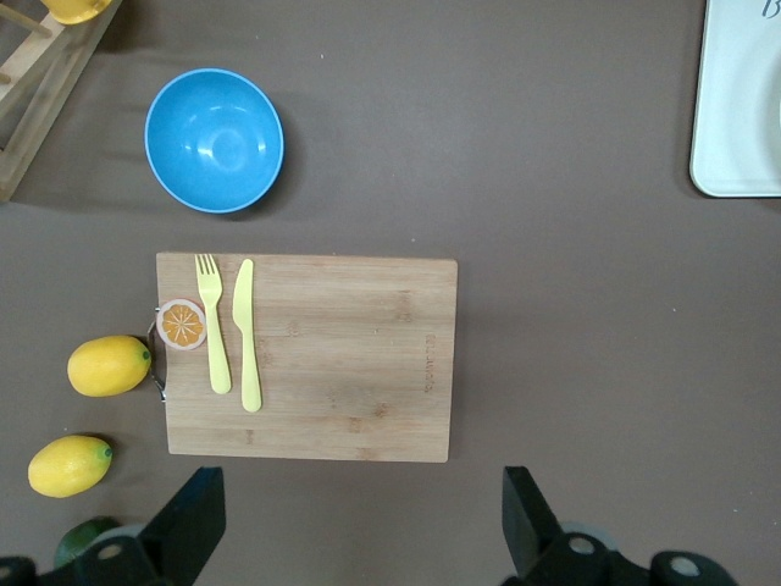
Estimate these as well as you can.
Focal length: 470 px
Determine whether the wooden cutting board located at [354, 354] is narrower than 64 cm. yes
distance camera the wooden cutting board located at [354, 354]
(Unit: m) 0.539 m
